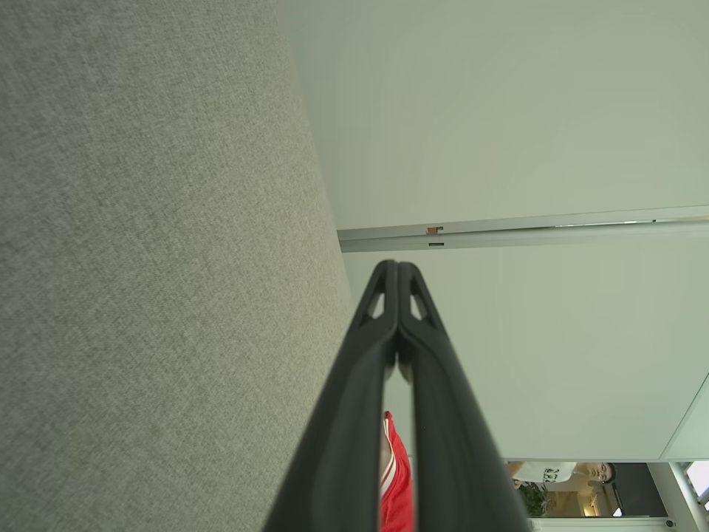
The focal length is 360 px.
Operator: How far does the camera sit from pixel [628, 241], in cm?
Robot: 70.4 centimeters.
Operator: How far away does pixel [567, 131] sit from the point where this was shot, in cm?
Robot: 60.9 centimeters.
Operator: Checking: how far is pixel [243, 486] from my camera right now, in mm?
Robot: 226 millimeters.
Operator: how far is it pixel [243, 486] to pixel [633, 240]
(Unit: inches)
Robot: 32.5 inches.
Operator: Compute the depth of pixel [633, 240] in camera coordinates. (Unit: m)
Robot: 0.700 meters.
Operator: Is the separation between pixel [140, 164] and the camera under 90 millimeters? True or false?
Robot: False.
